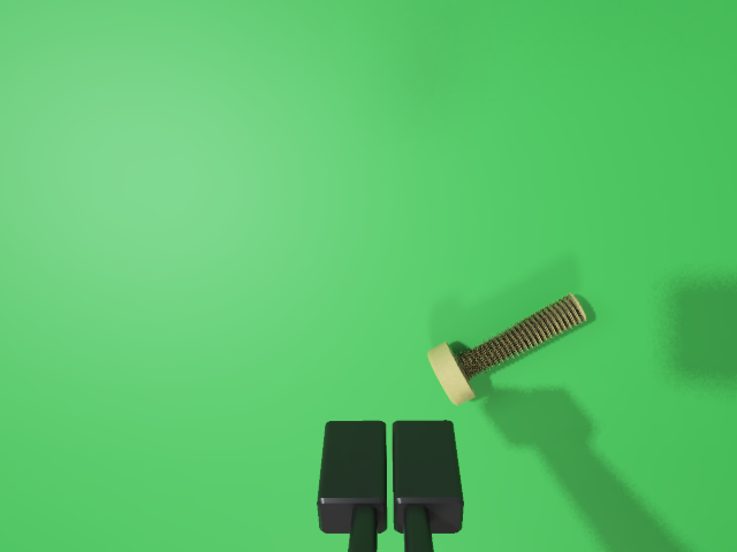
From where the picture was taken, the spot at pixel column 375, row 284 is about 165 mm away.
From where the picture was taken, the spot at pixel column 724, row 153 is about 156 mm away.
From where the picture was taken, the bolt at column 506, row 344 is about 153 mm away.
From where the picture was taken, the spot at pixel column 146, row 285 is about 170 mm away.
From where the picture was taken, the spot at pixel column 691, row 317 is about 159 mm away.
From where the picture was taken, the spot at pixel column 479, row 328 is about 163 mm away.
